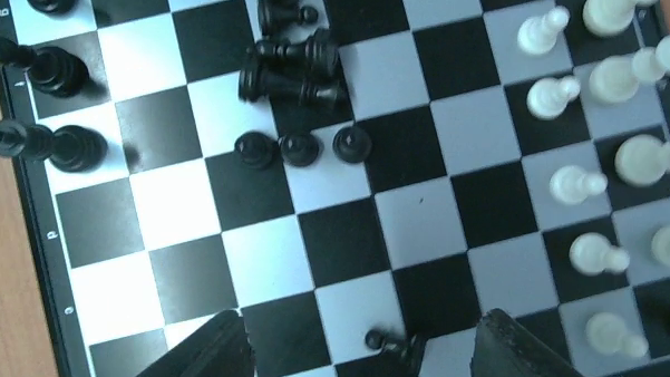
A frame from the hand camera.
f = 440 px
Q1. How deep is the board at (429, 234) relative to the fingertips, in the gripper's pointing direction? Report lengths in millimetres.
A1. Roughly 81 mm

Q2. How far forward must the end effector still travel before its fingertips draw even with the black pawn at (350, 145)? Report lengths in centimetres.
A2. Roughly 8.8 cm

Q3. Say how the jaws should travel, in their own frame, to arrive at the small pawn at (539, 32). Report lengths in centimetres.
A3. Right 7.0 cm / up 4.9 cm / forward 11.2 cm

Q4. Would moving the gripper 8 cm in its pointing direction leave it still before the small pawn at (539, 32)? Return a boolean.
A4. True

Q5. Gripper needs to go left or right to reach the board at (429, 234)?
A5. Right

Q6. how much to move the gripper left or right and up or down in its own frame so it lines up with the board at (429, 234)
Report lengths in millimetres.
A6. Right 27 mm / down 27 mm

